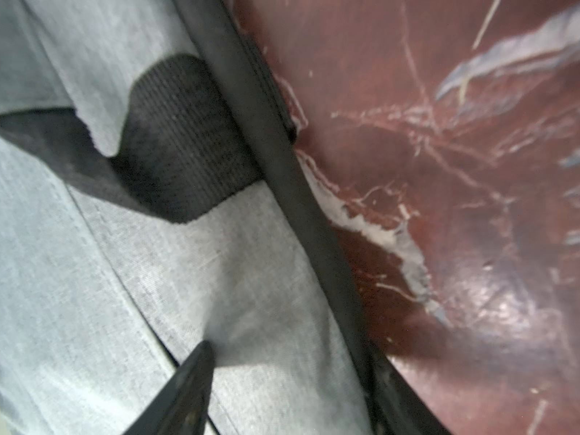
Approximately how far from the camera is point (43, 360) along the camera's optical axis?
12.3 cm

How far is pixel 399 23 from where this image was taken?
0.073 m

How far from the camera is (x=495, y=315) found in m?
0.083

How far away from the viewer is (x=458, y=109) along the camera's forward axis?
74mm

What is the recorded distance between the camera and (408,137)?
80 mm

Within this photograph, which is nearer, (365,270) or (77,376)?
(365,270)

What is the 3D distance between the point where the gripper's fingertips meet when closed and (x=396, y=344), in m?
0.043

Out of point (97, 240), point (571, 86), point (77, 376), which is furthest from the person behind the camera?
point (77, 376)

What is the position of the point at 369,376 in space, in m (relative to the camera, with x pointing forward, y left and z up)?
(0.075, -0.024, -0.045)

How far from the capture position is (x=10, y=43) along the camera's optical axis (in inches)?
2.63

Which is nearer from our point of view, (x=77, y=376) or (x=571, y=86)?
(x=571, y=86)

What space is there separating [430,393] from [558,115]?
97mm

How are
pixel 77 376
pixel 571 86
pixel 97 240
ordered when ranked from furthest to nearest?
pixel 77 376 > pixel 97 240 > pixel 571 86

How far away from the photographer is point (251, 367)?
3.65 inches

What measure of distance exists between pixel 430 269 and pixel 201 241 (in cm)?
8.2

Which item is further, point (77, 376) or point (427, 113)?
point (77, 376)

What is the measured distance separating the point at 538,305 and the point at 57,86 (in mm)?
157

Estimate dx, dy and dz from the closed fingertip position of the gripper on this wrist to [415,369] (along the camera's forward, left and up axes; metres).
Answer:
(0.002, -0.051, -0.006)

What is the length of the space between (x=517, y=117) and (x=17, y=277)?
202 mm

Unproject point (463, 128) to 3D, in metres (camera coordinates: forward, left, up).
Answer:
(0.074, -0.052, 0.025)

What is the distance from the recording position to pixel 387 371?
2.98 inches

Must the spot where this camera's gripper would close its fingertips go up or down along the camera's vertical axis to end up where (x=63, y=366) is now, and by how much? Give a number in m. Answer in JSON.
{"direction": "down", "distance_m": 0.019}

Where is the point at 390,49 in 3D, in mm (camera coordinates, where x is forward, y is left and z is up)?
(76, -31, 48)

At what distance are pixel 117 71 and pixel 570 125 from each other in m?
0.124

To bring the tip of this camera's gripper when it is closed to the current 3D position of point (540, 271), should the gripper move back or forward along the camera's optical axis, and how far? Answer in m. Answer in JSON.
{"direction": "back", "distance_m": 0.020}

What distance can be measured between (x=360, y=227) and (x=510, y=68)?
59 mm

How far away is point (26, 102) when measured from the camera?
2.71 inches
